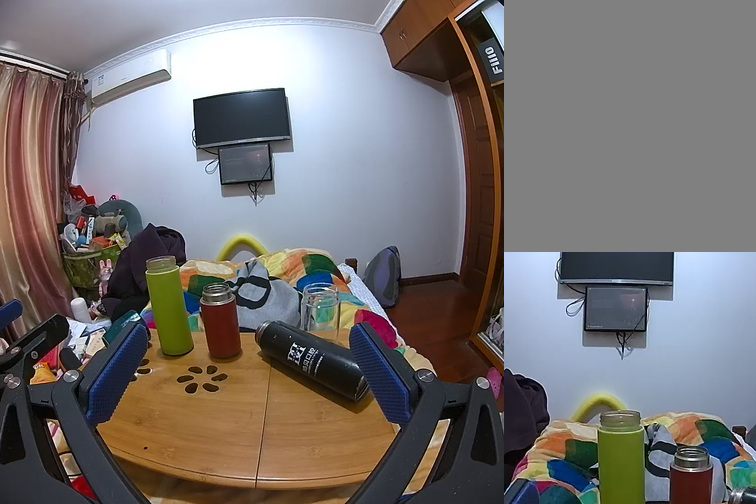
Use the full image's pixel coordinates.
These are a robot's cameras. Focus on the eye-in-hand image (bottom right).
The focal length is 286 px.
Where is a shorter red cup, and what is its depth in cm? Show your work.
Location: (690, 492)
Opposite edges: (669, 491), (711, 492)
Size in the image = √((711 − 669)² + (492 − 491)²) = 42 px
Physical size ≈ 5.9 cm
Distance from the camera = focal length × physical size ÷ size in the image = 286 × 5.9 ÷ 42 = 40.2 cm
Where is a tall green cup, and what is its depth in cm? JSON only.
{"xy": [621, 477], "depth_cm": 35.4}
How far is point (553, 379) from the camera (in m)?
1.820
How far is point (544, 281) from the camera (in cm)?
168.2
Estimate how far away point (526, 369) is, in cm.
177.3
